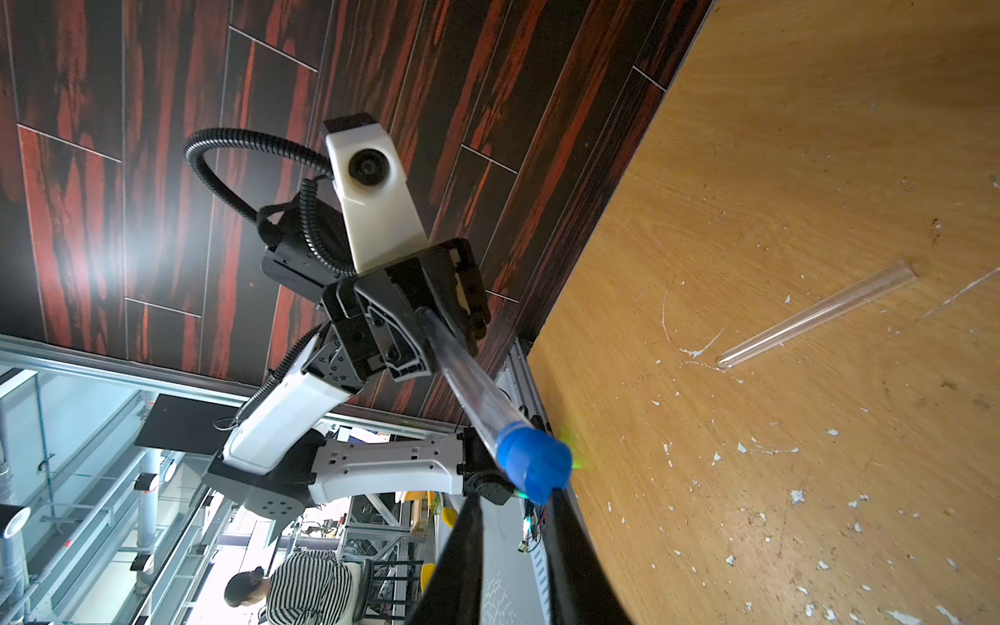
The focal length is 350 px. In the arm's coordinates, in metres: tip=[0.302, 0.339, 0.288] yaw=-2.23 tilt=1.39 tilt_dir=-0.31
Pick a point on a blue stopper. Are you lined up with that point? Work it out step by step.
Blue stopper: pixel (534, 465)
Going straight down, the gripper lands at: (951, 581)
Offset right in the image ~ 0.005 m (as if seen from straight overhead; perspective puts the point's pixel left of the landing spot)
Offset up in the image ~ 0.010 m
Image right, in the arm's axes = (cos(yaw), sin(yaw)) = (cos(-2.23), sin(-2.23)) = (-0.612, -0.790)
Image up, in the arm's axes = (-sin(yaw), cos(yaw)) = (0.790, -0.612)
Move = offset right * image right + offset up * image up = 0.005 * (-0.612, -0.790) + 0.010 * (0.790, -0.612) = (0.005, -0.010) m
Target = tip + move = (0.302, 0.339) + (0.005, -0.010) = (0.307, 0.329) m
Length of the move = sqrt(0.005**2 + (-0.010)**2) = 0.011 m
Lined up (within 0.02 m)? 0.011 < 0.02, so yes
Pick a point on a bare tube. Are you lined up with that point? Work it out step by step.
Bare tube: pixel (817, 316)
Going straight down, the gripper lands at: (951, 581)
Offset right in the image ~ 0.020 m (as if seen from straight overhead; perspective puts the point's pixel left of the landing spot)
Offset up in the image ~ 0.164 m
Image right, in the arm's axes = (cos(yaw), sin(yaw)) = (cos(-2.23), sin(-2.23)) = (-0.612, -0.790)
Image up, in the arm's axes = (-sin(yaw), cos(yaw)) = (0.790, -0.612)
Move = offset right * image right + offset up * image up = 0.020 * (-0.612, -0.790) + 0.164 * (0.790, -0.612) = (0.117, -0.116) m
Target = tip + move = (0.302, 0.339) + (0.117, -0.116) = (0.419, 0.223) m
Length of the move = sqrt(0.117**2 + (-0.116)**2) = 0.165 m
Lined up (within 0.02 m)? 0.165 >= 0.02, so no
